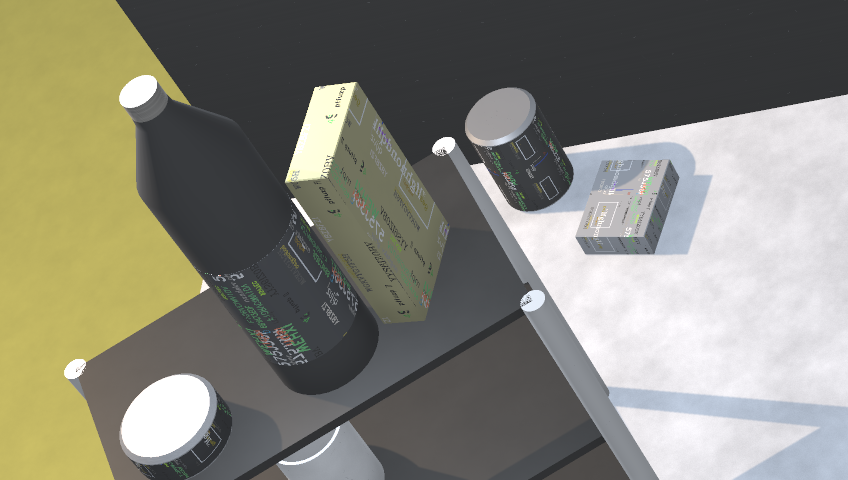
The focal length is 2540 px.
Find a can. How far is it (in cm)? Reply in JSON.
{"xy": [176, 428], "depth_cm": 195.6}
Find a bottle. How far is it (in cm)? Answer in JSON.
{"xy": [248, 241], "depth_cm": 184.0}
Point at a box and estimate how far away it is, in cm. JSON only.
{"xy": [627, 207], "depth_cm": 242.0}
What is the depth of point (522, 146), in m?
2.44
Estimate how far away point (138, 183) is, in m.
1.83
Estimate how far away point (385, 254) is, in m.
1.92
